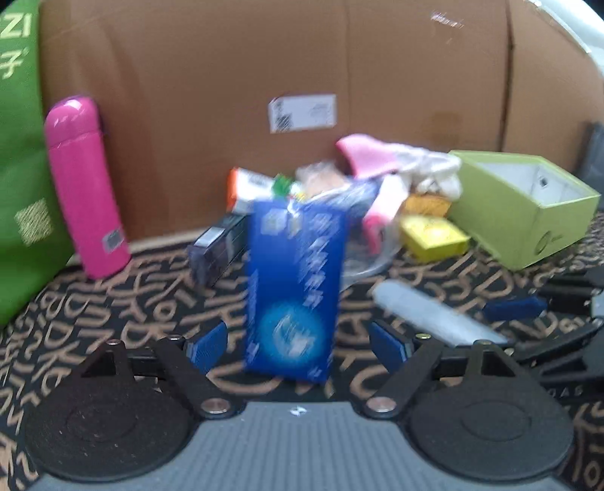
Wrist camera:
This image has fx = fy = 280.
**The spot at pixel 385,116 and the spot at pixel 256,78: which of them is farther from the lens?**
the spot at pixel 385,116

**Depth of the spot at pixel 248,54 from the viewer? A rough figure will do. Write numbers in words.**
twenty-five centimetres

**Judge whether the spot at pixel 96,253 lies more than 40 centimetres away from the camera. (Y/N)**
N

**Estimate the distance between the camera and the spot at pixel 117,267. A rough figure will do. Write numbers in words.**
twenty-seven centimetres

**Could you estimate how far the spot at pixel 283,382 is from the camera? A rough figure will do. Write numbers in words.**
seventeen centimetres

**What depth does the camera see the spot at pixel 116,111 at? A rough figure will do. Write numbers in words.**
twenty-four centimetres

